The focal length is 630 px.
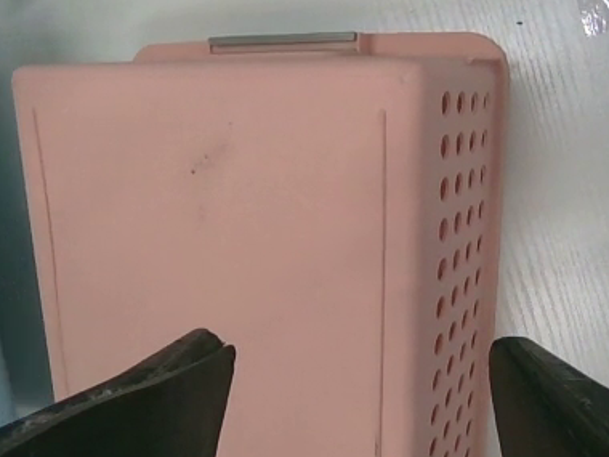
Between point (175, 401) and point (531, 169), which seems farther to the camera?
point (531, 169)

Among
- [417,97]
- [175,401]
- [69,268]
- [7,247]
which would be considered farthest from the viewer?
[7,247]

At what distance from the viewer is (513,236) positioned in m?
0.27

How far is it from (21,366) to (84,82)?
0.27 metres

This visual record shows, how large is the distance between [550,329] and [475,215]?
6.6 centimetres

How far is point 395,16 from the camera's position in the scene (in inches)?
11.18

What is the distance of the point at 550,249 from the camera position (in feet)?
0.87

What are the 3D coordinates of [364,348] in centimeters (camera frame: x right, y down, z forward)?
(2.2, 4.3, 22.4)

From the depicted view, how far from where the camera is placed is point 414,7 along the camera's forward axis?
0.914ft

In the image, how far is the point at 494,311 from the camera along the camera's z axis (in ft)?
0.93

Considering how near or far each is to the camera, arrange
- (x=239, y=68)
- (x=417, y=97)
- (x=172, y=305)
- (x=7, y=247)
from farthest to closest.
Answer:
(x=7, y=247), (x=172, y=305), (x=239, y=68), (x=417, y=97)

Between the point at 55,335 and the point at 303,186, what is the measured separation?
15.6cm

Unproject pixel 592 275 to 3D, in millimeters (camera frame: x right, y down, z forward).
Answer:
(124, 20, 259)

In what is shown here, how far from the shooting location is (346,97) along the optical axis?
0.21 meters

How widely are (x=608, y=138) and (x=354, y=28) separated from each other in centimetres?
12.3

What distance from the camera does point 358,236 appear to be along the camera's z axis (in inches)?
8.59

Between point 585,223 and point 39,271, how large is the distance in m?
0.25

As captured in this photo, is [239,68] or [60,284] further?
[60,284]

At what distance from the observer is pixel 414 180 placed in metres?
0.21

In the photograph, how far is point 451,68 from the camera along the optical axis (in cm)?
21.8

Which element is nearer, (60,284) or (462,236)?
(462,236)

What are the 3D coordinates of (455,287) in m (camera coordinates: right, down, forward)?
(0.060, 0.024, 0.245)

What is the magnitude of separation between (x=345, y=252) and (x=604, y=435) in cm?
14.5
